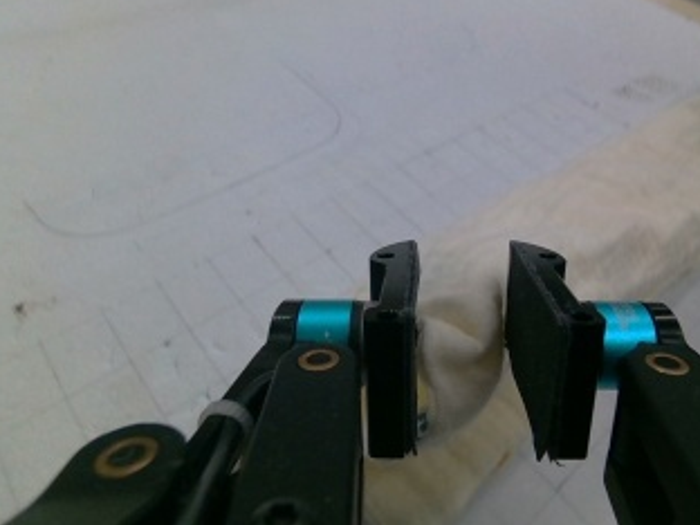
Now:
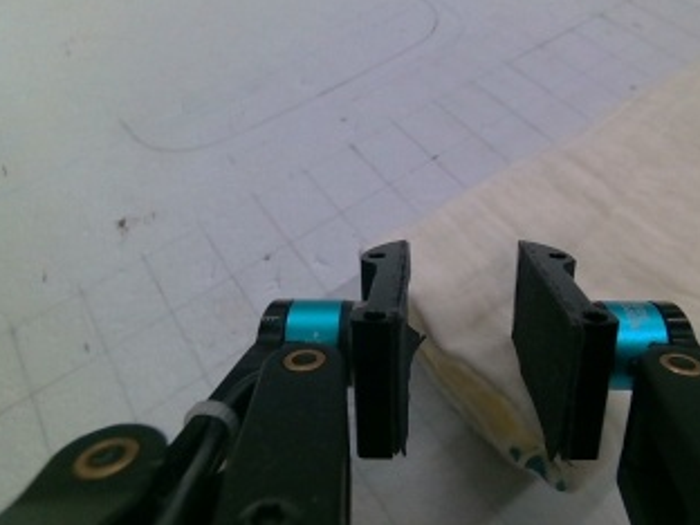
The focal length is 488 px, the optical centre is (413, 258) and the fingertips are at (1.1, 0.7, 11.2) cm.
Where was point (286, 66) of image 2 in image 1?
[197, 157]
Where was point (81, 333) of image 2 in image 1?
out of view
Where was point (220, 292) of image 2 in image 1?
[118, 377]
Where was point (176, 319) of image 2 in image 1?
[70, 405]
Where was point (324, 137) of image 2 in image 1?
[229, 229]
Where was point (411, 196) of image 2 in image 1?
[305, 287]
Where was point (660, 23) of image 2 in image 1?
[527, 139]
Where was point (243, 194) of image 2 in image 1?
[147, 280]
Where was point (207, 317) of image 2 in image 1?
[103, 402]
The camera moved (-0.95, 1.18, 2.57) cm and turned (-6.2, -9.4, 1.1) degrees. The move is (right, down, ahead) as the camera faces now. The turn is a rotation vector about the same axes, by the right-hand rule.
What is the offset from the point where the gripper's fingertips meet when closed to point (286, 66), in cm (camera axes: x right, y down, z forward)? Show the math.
Same point in image 1: (197, 157)
Lens distortion: small
Without the rotation = (197, 157) rotated by (6.2, 9.4, -1.1) degrees = (280, 111)
Shift in y = 111 − 66 = 45 px
Pixels from centre = 111 − 258 = -147 px
Depth = (focal length × move down − pixels from centre × move ahead) / shift = (488 × 1.18 − (-147) × 2.57) / 45 = (575.84 − (-377.79)) / 45 = 953.63 / 45 = 21.2 cm
Right of the camera = (x − centre x) × depth / focal length = (286 − 413) × 21.2 / 488 = -5.5 cm
Down from the camera = (y − centre y) × depth / focal length = (66 − 258) × 21.2 / 488 = -8.3 cm
From the fingertips = (right, down, depth) − fingertips = (-5.5, -8.3, 21.2) − (1.1, 0.7, 11.2) = (-6.6, -9.0, 10.0) cm
Between the fingers? no
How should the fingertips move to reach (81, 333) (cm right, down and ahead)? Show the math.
Same point in image 1: out of view, so can't triangulate
Depth by eye ≈ 13.5 cm
Right of the camera = (x − centre x) × depth / focal length = (81 − 413) × 13.5 / 488 = -9.2 cm
Down from the camera = (y − centre y) × depth / focal length = (333 − 258) × 13.5 / 488 = 2.1 cm
From the fingertips = (right, down, depth) − fingertips = (-9.2, 2.1, 13.5) − (1.1, 0.7, 11.2) = (-10.3, 1.4, 2.3) cm
Between the fingers? no
